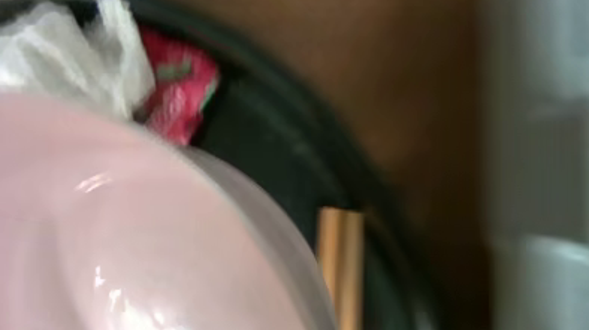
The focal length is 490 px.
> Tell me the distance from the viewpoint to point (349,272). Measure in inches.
Roughly 7.9 in
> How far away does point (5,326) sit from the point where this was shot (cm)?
Roughly 13.4 cm
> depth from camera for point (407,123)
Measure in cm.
Roughly 21.1 cm
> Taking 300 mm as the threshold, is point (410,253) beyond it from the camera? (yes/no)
No
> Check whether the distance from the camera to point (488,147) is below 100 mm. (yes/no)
No
